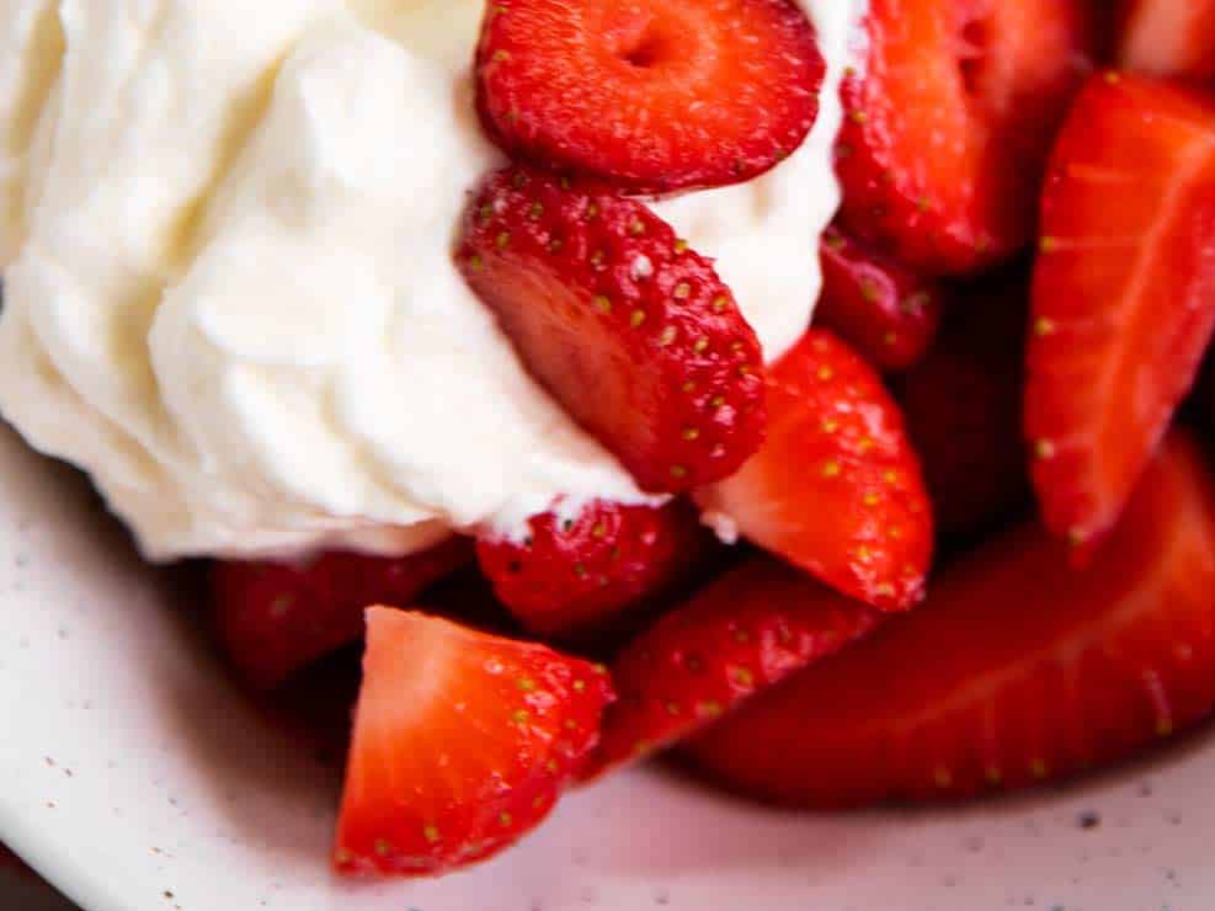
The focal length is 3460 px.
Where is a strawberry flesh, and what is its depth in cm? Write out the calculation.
Pixel: (1133, 282)
Opposite edges: (1061, 534), (1181, 86)
Span in the image = √((1181 - 1061)² + (534 - 86)²) = 464 px
Real span ≈ 3.2 cm
Depth = focal length × real span / span in the image = 3460 × 3.2 / 464 = 23.9 cm
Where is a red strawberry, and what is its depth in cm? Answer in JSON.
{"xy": [1019, 665], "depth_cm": 24.2}
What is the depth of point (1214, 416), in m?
0.25
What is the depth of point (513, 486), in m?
0.23
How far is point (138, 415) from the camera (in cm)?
22.9
